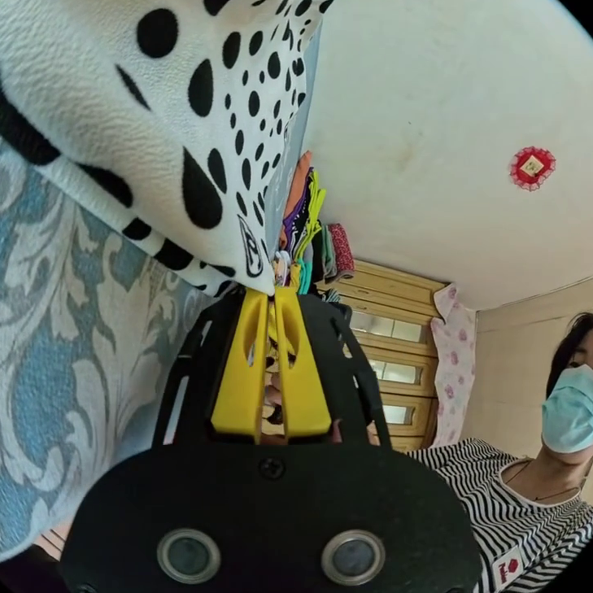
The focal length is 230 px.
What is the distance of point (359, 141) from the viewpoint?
109.0 centimetres

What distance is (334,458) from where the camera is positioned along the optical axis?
0.05 meters

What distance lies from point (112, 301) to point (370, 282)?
254.4 centimetres

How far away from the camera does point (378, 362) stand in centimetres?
233.6

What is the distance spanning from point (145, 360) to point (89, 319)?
5.8 cm

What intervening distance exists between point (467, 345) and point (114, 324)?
3230 millimetres

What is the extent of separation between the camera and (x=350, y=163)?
1270 mm

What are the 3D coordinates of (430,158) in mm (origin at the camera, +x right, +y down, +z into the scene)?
(790, -778, 1058)

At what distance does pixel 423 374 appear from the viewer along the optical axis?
2341 mm

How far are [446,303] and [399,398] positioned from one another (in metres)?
1.21

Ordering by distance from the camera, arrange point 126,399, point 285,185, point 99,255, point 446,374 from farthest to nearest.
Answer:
point 446,374, point 285,185, point 126,399, point 99,255

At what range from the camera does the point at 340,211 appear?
1.78 meters

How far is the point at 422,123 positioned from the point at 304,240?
34.97 inches

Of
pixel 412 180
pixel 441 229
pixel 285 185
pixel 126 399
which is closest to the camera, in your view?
pixel 126 399

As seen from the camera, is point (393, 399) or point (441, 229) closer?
point (441, 229)

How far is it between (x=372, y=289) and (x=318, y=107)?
1.89m

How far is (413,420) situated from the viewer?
7.231 feet

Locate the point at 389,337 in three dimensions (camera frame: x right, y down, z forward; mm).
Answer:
(1023, 438, 2403)

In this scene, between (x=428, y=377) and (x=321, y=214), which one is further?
(x=428, y=377)

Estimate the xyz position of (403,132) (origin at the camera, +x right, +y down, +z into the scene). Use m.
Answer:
(0.579, -0.843, 0.952)

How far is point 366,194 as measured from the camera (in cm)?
151.3

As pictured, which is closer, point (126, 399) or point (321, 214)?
point (126, 399)

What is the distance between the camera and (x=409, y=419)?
87.92 inches
